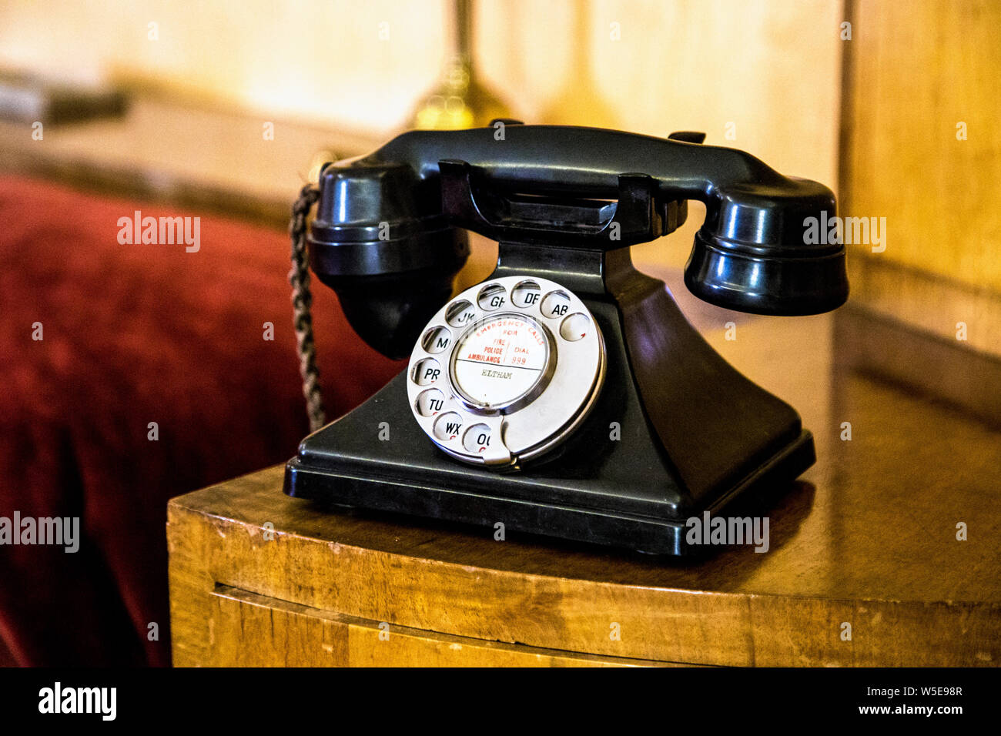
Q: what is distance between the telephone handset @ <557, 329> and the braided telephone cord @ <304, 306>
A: 16.8 cm
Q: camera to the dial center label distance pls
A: 63.1 cm
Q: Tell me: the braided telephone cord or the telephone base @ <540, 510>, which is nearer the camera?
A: The telephone base
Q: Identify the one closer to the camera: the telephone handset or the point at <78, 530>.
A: The telephone handset
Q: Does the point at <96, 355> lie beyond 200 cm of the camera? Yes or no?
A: No
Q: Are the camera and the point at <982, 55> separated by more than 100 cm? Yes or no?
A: No
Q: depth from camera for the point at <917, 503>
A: 65.9 cm
